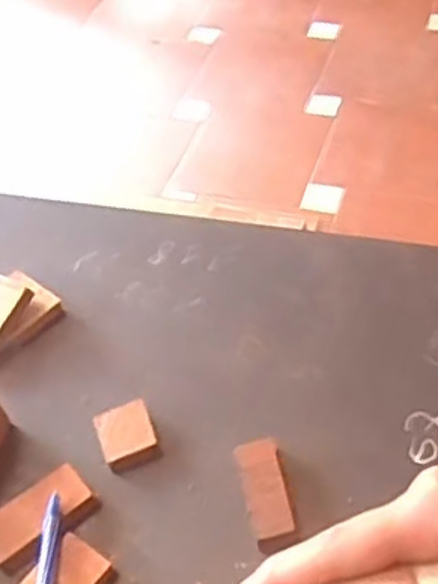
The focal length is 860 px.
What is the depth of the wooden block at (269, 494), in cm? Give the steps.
Edge pixels: (253, 440), (279, 547)
True size ≈ 5.5 cm
Apparent size = √((279 − 253)² + (547 − 440)²) = 110 px
Distance = focal length × true size ÷ apparent size = 860 × 5.5 ÷ 110 = 43.0 cm
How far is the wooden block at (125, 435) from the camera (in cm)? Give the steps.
Edge pixels: (115, 407), (136, 463)
True size ≈ 3.2 cm
Apparent size = √((136 − 115)² + (463 − 407)²) = 60 px
Distance = focal length × true size ÷ apparent size = 860 × 3.2 ÷ 60 = 45.9 cm
